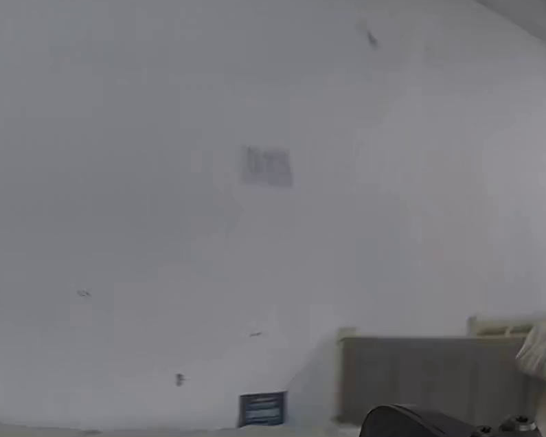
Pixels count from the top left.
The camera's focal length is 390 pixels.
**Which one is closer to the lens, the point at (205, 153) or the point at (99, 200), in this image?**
The point at (99, 200).

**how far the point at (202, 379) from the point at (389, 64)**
201 centimetres.

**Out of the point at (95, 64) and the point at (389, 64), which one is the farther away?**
The point at (389, 64).

